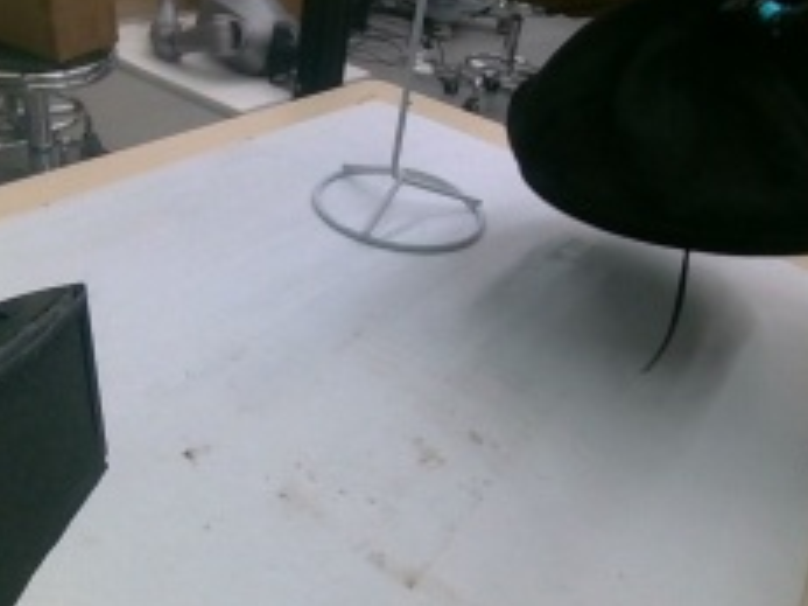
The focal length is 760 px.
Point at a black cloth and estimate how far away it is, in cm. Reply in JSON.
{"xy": [687, 138], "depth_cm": 43.4}
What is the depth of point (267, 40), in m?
2.646
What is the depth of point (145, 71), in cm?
260.7
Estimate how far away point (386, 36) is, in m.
3.458
